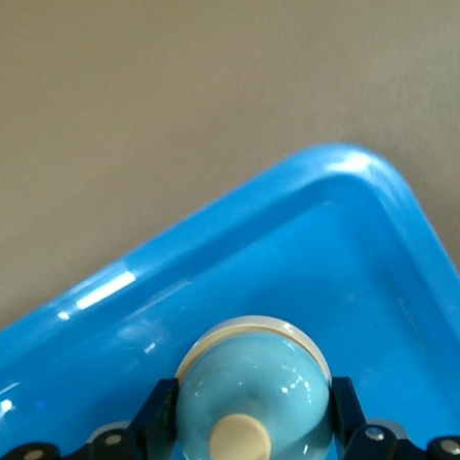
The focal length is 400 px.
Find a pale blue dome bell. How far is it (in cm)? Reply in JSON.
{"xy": [249, 409], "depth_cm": 12.8}
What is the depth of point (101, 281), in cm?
17.5
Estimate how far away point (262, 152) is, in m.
0.204
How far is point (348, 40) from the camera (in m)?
0.200
